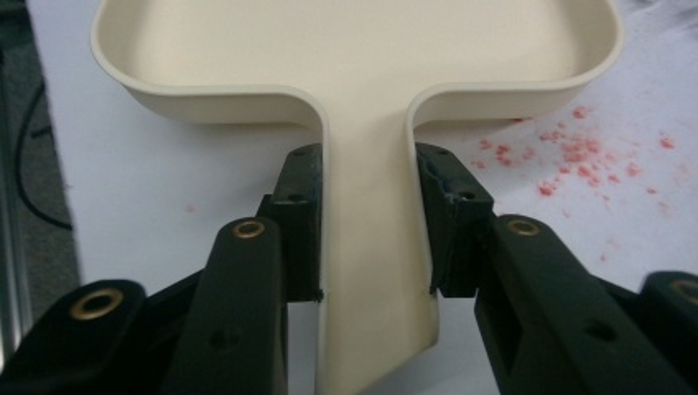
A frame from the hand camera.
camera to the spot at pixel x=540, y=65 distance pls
12.9 centimeters

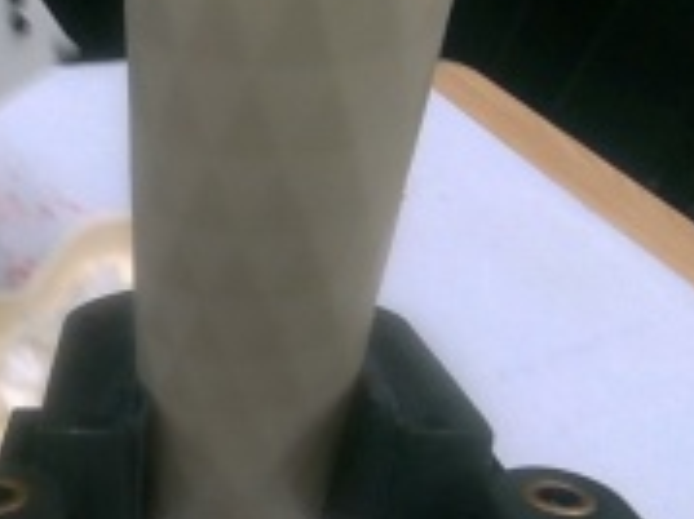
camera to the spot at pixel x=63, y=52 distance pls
22.8 centimeters

